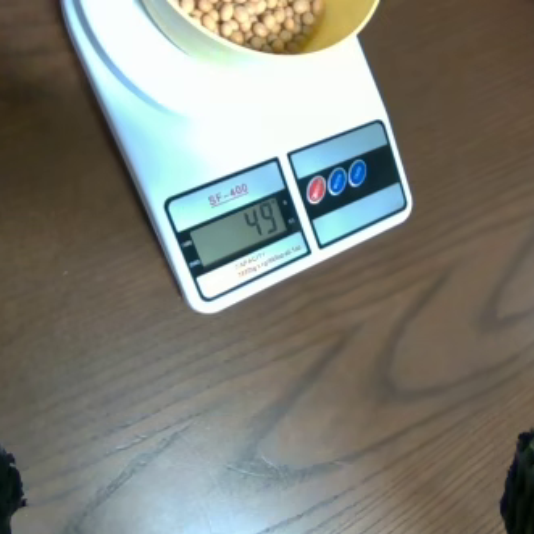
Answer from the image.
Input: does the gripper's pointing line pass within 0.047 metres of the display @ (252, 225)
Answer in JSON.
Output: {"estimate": true}
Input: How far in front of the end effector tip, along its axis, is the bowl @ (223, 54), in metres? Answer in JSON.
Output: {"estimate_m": 0.168}
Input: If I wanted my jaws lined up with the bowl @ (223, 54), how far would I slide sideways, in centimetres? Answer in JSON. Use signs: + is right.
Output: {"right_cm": -1.8}
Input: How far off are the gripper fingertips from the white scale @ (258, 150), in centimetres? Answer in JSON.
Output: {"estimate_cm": 20.8}
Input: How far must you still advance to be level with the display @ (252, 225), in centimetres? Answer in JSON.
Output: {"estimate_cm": 19.1}
